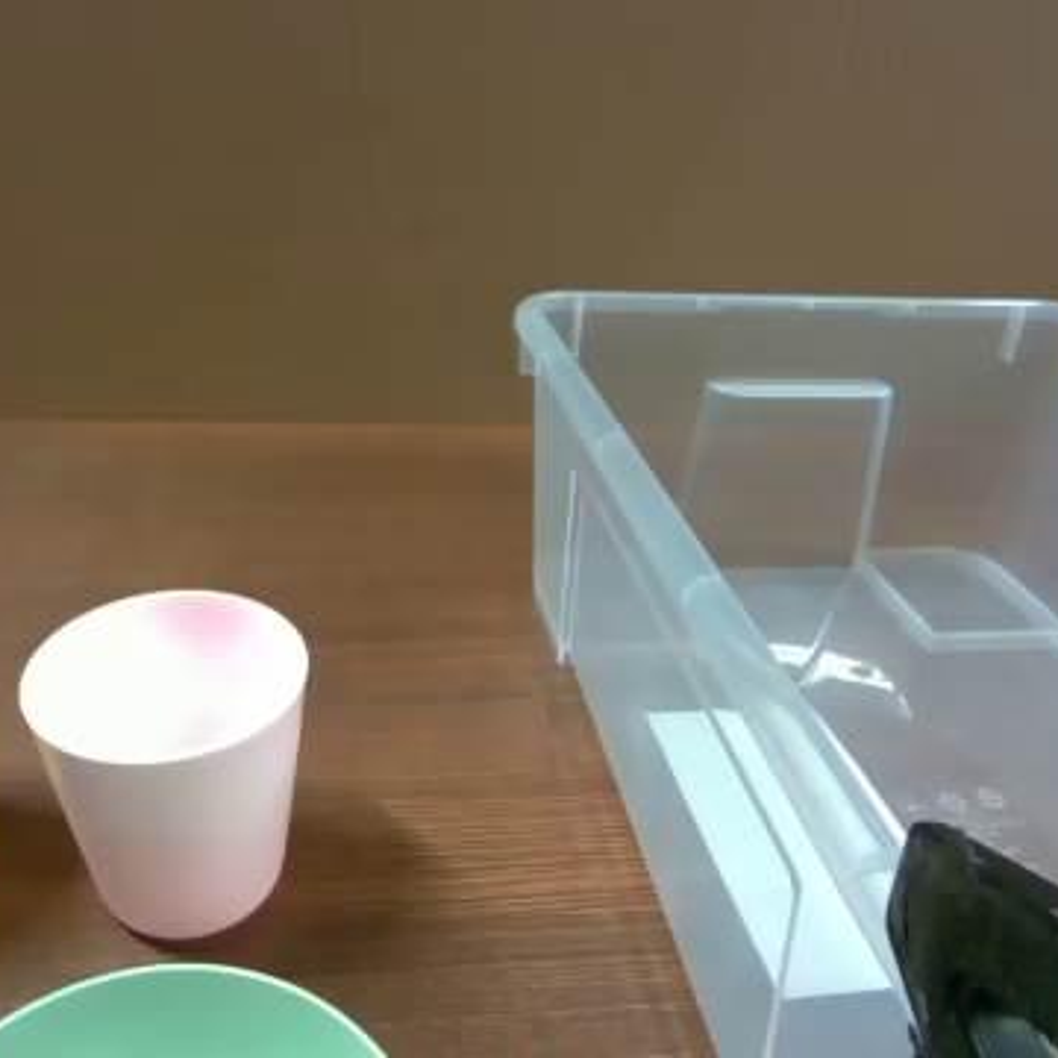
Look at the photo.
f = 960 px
Query: closest to cam between the container located at (956,542) and the white cup located at (166,680)?
[1] the white cup
[2] the container
Result: 1
Query: What's your best estimate of how long the white cup located at (166,680) is?
[1] 5.8 centimeters
[2] 3.4 centimeters
[3] 9.7 centimeters
Result: 3
Query: gripper aperture needed for the white cup located at (166,680)?
[1] 57.8 centimeters
[2] 27.9 centimeters
[3] 6.5 centimeters
[4] 13.4 centimeters
Result: 3
